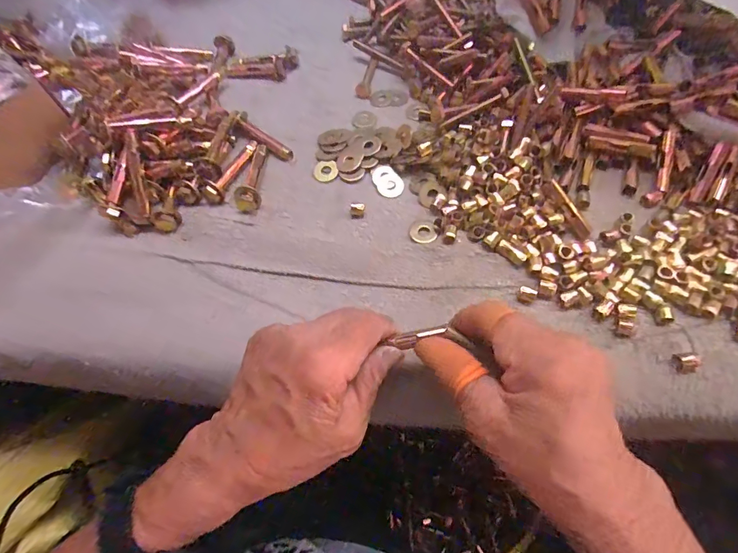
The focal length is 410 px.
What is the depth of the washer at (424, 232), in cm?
29.7
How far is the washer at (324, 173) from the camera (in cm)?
33.3
